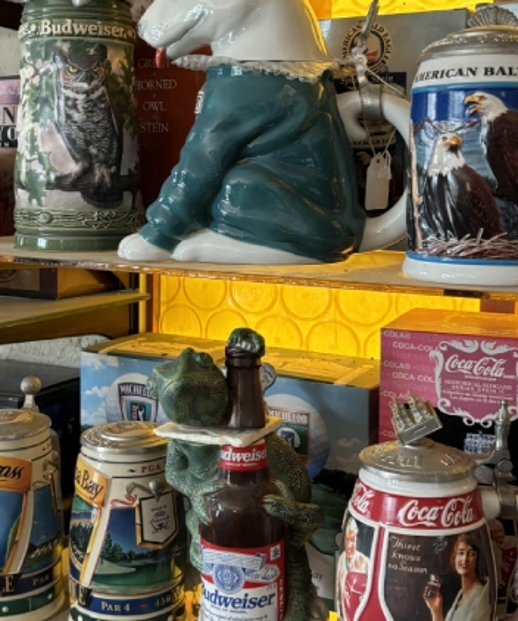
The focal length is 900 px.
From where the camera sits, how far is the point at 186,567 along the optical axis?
0.95 m

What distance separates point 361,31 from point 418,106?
0.19m

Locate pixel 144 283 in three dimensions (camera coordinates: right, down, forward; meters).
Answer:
(-0.15, -0.04, 1.17)

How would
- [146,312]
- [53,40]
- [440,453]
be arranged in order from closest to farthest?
[440,453]
[53,40]
[146,312]

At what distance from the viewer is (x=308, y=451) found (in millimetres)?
880

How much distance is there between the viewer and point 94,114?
2.77 ft

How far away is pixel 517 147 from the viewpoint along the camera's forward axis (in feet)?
2.03

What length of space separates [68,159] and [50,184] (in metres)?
0.03

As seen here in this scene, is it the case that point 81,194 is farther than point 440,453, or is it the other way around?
point 81,194

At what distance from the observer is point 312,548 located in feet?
2.92

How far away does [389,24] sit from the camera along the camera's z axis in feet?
2.69

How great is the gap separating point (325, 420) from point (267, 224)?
24 cm

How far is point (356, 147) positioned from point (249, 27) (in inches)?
5.8

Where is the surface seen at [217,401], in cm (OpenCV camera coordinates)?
(-4, 8, 79)

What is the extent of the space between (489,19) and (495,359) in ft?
0.90

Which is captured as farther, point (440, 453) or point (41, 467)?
point (41, 467)

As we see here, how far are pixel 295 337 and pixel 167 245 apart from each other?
13.6 inches

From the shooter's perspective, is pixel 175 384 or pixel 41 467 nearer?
pixel 175 384

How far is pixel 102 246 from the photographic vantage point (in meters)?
0.85

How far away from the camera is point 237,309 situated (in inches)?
43.3

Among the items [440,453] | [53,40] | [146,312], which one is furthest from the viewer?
[146,312]

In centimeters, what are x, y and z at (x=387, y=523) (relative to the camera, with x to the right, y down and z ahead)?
(10, 16, 69)

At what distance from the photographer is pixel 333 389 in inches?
34.0
